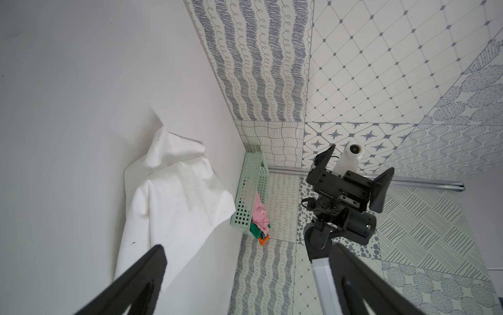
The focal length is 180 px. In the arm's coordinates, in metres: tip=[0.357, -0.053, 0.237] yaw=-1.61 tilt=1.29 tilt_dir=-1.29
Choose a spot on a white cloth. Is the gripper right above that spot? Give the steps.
White cloth: at (180, 202)
Spot straight below the gripper: (10, 201)
Gap right in the picture ≈ 0.165 m
Gap up in the picture ≈ -0.065 m
Picture right, in the arm's axes = (cos(yaw), sin(yaw)) = (cos(-1.61), sin(-1.61)) = (-0.039, -0.999)
Picture up, in the arm's axes = (-sin(yaw), cos(yaw)) = (0.999, -0.039)
Move = gap right * picture right + gap up * picture up = 0.165 * (-0.039, -0.999) + (-0.065) * (0.999, -0.039) = (-0.071, -0.162) m
Goal = tip + move = (0.357, -0.053) + (-0.071, -0.162) = (0.286, -0.215) m
Length of the move = sqrt((-0.071)^2 + (-0.162)^2) = 0.177 m
Lined up (within 0.02 m)? 0.177 >= 0.02, so no
